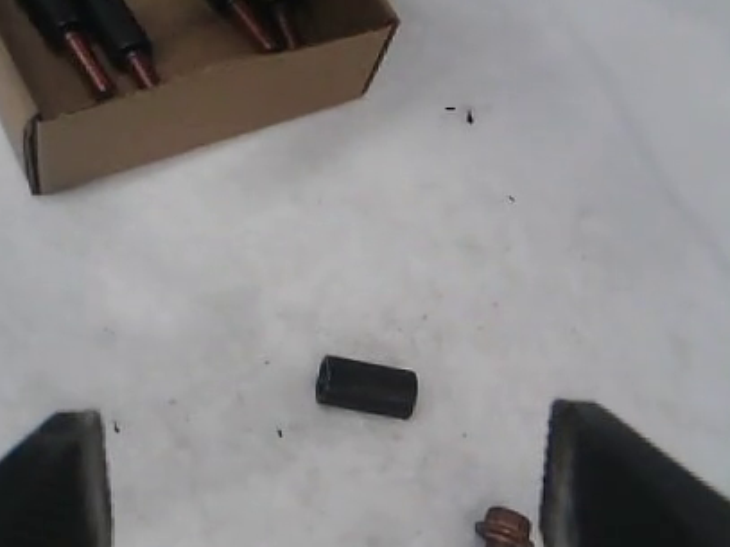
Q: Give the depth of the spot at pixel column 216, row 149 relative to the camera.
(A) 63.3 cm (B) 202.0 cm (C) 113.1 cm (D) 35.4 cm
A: (D) 35.4 cm
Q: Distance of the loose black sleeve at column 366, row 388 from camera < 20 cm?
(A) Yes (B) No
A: (B) No
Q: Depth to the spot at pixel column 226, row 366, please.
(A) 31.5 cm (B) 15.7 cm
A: (A) 31.5 cm
